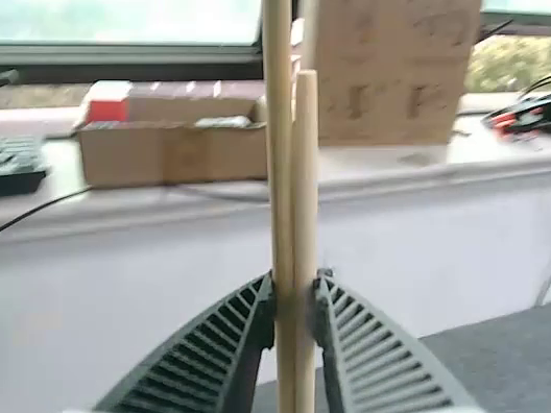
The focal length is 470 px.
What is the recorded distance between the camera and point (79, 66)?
715 millimetres

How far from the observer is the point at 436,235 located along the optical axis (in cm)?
58.2

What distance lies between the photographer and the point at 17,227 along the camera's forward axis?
378 mm

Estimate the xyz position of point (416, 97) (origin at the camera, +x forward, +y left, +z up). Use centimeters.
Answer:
(52.4, -15.9, 12.2)

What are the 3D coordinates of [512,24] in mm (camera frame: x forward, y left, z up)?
(1059, -540, 414)

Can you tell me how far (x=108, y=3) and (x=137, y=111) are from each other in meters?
0.309

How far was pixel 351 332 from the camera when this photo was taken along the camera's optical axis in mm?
104

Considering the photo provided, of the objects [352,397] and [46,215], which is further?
[46,215]

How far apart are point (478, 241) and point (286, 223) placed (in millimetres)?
551

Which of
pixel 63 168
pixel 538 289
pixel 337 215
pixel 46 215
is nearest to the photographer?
pixel 46 215

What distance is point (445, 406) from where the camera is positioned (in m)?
0.080

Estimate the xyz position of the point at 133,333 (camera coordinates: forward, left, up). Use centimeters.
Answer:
(48.1, 14.3, -12.8)

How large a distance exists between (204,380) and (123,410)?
16 millimetres

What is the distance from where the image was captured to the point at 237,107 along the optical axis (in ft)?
1.688

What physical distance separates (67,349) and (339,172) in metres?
0.315

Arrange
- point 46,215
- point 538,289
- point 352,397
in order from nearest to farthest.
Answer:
point 352,397 → point 46,215 → point 538,289

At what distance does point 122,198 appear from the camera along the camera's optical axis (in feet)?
1.299

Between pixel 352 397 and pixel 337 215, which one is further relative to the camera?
pixel 337 215

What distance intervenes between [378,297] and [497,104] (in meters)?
0.403

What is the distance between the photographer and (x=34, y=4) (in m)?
0.677

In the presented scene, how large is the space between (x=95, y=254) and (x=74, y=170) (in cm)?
7.8

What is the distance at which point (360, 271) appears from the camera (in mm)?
561
